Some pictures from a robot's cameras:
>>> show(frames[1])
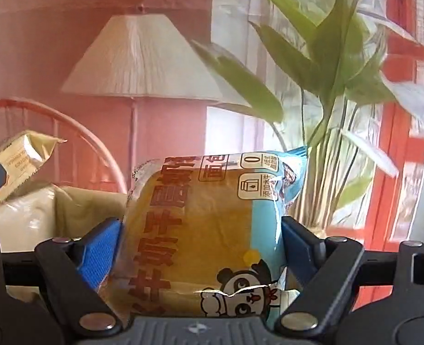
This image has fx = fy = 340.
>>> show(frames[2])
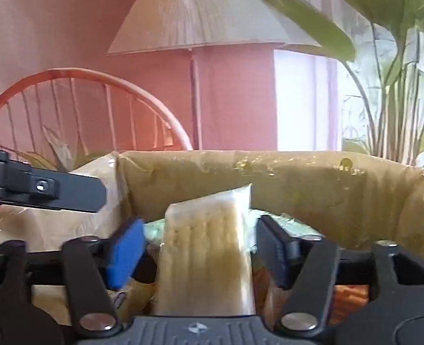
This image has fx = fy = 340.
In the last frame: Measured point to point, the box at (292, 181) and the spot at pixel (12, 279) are 24.1 cm apart.
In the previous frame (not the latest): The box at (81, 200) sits 35.9 cm from the camera.
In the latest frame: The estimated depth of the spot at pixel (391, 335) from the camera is 5.1 cm.
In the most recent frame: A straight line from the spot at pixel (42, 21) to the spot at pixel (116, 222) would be 32.0 cm long.
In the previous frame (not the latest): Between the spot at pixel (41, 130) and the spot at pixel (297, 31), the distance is 41.5 cm.
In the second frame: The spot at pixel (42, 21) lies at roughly 42.3 cm from the camera.
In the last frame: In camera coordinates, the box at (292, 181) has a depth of 28.0 cm.
